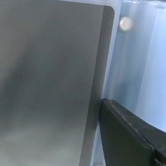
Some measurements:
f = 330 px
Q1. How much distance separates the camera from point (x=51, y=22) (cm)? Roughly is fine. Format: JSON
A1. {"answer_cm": 14}

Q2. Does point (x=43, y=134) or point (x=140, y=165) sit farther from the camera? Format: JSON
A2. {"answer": "point (x=43, y=134)"}

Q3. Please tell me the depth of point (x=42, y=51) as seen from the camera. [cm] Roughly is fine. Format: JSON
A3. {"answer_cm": 14}

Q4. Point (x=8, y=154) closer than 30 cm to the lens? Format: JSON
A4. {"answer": true}

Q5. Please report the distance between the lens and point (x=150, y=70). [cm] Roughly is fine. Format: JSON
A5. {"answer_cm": 15}

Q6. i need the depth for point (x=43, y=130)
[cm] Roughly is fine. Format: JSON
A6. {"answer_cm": 15}

